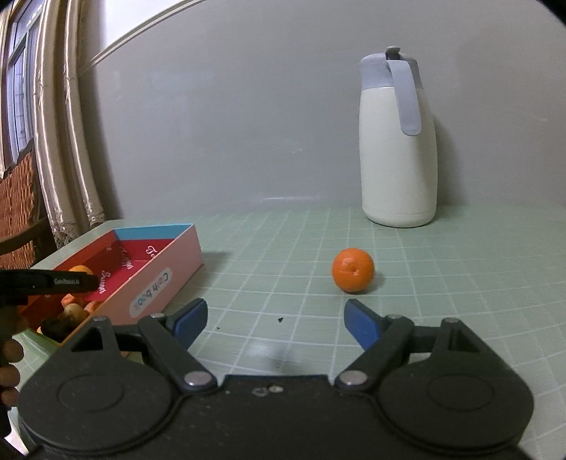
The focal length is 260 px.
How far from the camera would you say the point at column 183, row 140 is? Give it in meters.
Somewhere near 0.567 m.
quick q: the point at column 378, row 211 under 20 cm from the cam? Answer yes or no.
No.
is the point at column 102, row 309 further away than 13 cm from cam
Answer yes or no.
Yes.
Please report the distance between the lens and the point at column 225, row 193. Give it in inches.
The point at column 225, row 193 sits about 23.1 in away.
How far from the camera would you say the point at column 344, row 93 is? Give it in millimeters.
Roughly 422 mm from the viewpoint.
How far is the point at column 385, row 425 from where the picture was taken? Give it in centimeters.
The point at column 385, row 425 sits about 4.0 cm away.
